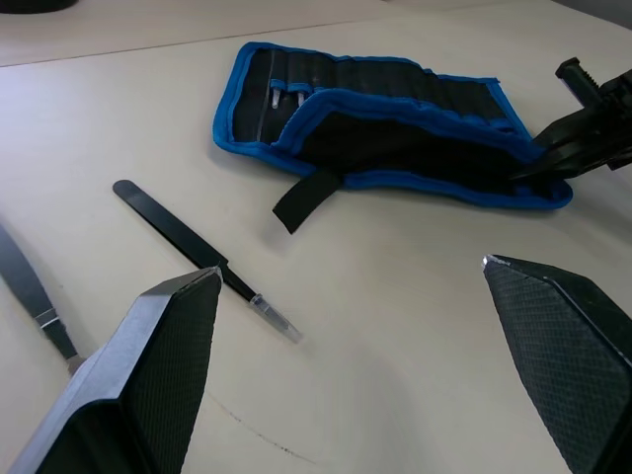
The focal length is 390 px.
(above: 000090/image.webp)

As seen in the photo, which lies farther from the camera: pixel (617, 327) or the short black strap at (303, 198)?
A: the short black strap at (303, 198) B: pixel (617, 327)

A

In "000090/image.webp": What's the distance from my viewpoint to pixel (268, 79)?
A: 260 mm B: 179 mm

A

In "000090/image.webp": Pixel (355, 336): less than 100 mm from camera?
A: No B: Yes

A

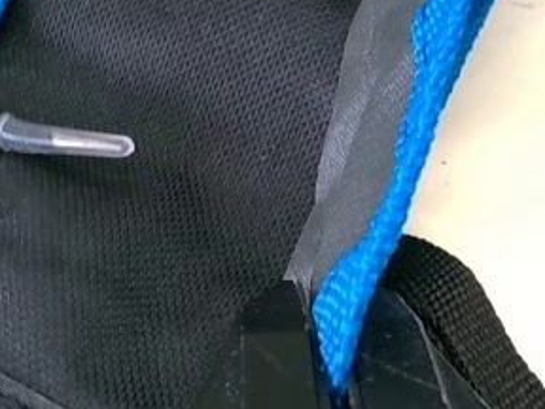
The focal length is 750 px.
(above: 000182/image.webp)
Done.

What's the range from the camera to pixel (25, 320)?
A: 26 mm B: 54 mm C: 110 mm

C

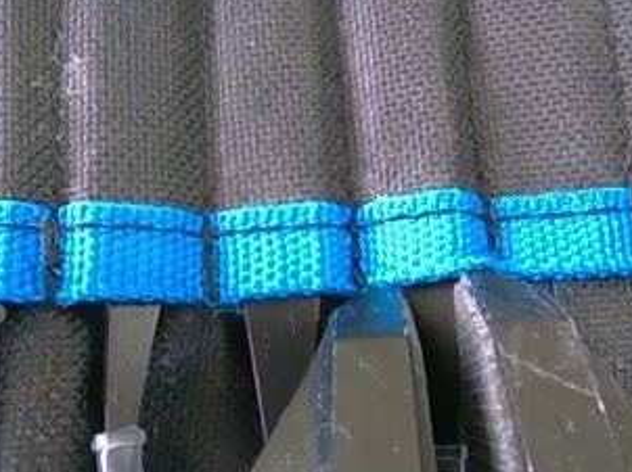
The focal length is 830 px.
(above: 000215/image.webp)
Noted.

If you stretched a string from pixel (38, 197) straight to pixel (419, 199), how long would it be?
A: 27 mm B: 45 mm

B

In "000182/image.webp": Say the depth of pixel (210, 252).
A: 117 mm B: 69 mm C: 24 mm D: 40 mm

A

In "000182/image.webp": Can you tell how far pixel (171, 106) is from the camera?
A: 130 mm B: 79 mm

A

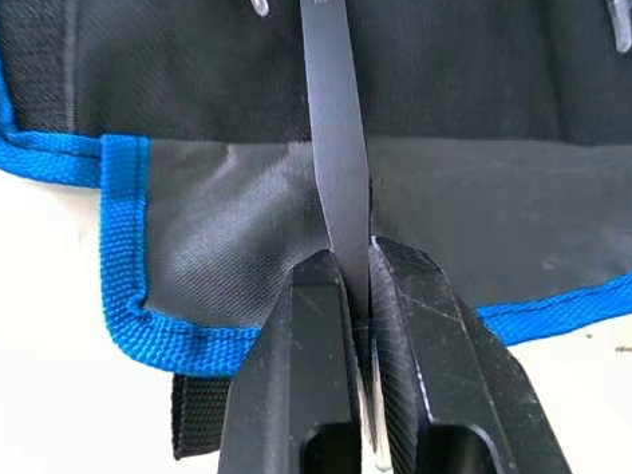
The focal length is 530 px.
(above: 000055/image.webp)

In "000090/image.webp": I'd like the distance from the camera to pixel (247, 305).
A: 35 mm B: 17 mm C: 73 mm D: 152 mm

D

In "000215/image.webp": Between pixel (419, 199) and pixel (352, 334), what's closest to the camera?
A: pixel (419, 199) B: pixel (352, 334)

B

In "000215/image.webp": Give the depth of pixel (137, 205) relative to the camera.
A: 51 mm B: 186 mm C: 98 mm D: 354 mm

C

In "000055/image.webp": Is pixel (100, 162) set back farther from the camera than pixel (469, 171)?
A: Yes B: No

B

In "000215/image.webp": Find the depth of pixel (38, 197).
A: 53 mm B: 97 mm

B

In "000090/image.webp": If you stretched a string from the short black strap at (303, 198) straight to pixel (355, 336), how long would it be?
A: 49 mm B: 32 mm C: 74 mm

C

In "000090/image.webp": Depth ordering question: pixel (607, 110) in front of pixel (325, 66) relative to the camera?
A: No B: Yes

B

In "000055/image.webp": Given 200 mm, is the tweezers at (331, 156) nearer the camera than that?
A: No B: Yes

B

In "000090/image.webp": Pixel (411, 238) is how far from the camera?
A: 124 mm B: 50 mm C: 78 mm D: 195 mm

D

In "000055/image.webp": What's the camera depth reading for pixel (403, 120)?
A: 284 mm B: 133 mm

B

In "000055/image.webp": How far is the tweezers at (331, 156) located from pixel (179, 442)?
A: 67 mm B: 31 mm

A

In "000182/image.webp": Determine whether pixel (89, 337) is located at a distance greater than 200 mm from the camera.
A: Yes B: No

B

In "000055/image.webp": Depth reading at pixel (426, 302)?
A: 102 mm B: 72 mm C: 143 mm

B

